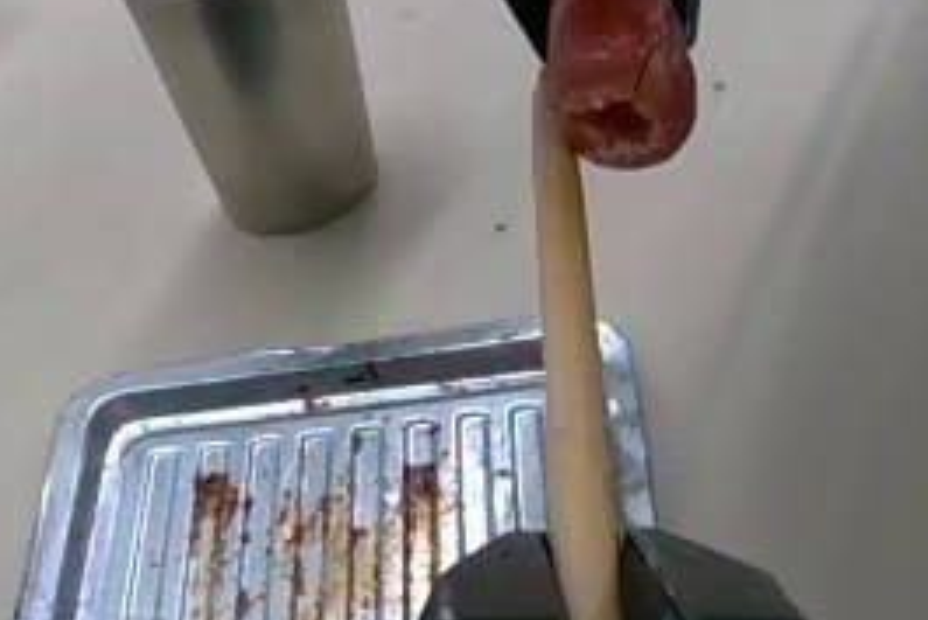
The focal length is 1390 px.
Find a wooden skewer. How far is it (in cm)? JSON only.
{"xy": [572, 397], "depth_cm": 11.0}
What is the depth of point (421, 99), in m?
0.420
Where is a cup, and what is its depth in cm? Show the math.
Pixel: (239, 40)
Edges: (148, 52), (348, 19)
Span in the image = √((348 - 148)² + (52 - 19)²) = 203 px
Actual span ≈ 5.1 cm
Distance = focal length × actual span / span in the image = 1390 × 5.1 / 203 = 34.9 cm
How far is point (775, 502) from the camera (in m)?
0.296
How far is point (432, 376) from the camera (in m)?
0.329
